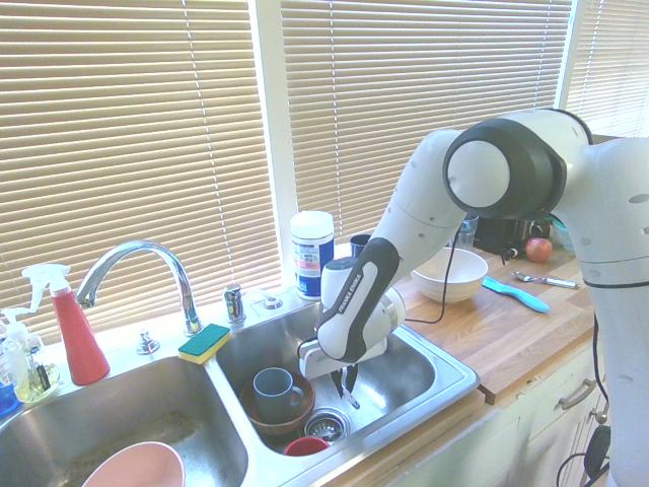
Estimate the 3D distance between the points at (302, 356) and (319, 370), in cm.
5.2
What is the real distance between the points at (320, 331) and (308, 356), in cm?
15.7
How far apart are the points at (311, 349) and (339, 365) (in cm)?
8.5
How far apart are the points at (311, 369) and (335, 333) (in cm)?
21.3
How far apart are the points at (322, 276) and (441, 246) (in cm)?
26.5
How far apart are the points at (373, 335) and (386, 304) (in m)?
0.06
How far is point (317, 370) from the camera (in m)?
0.84
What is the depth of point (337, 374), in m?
0.88
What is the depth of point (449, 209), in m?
0.53
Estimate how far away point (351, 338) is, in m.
0.65
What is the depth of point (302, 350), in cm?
82.4
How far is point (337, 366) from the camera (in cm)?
86.0
